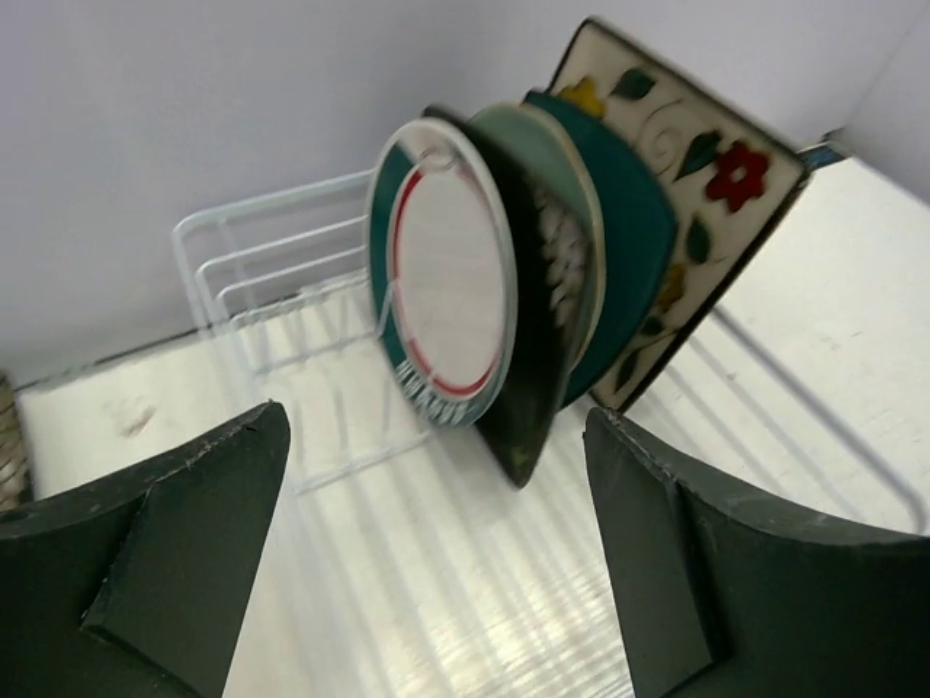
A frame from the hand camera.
- Moving sideways at a steady speed, the cream square floral plate at pixel (728, 175) would exit the picture quickest by heading which way, left or right?
- Right
- After spinning the image half a turn, is the cream square floral plate at pixel (728, 175) on the right-hand side?
- No
